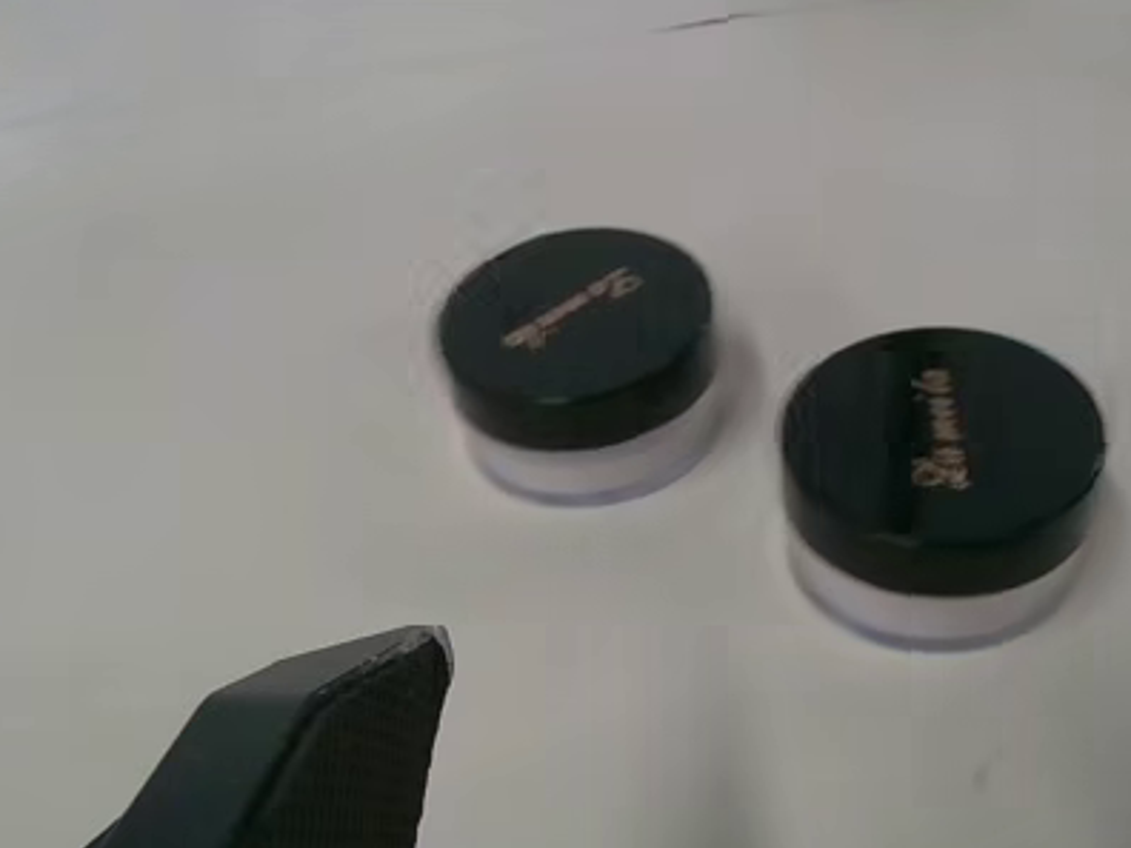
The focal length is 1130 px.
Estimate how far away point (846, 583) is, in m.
0.176
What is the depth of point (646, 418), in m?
0.197
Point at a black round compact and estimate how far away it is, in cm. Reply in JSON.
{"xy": [941, 449], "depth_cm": 17.5}
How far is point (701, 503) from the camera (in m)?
0.206
